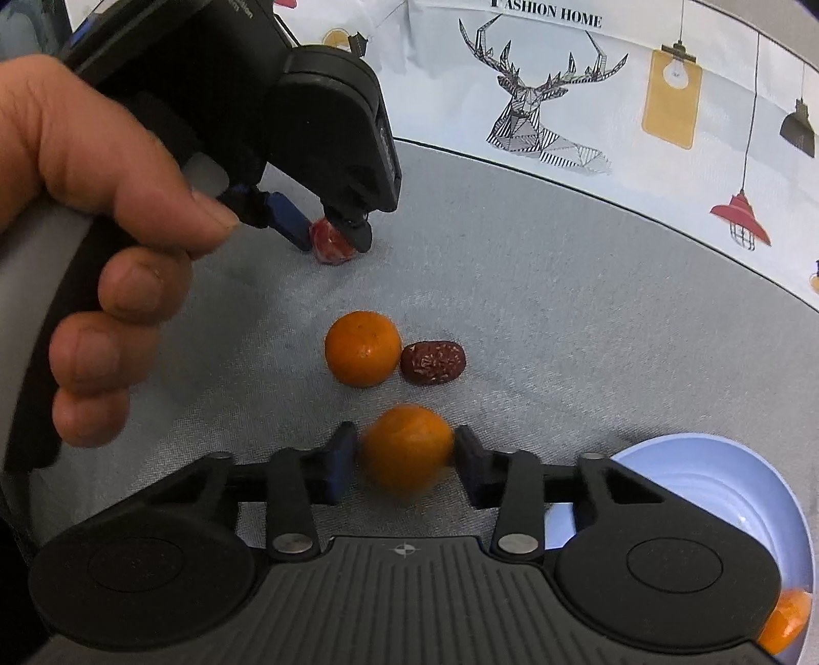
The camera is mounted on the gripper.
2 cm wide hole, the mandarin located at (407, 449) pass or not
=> No
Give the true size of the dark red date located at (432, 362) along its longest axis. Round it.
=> Around 3 cm
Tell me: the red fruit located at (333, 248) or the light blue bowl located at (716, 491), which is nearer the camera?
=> The light blue bowl
